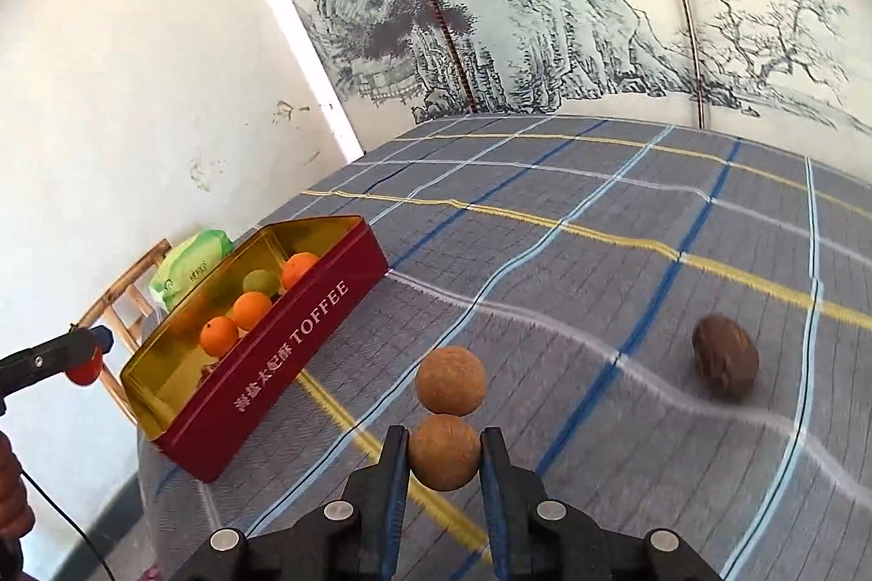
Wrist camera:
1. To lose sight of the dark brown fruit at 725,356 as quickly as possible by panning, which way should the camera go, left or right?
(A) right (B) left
B
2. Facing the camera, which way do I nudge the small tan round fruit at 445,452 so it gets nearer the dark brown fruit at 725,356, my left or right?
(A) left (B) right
A
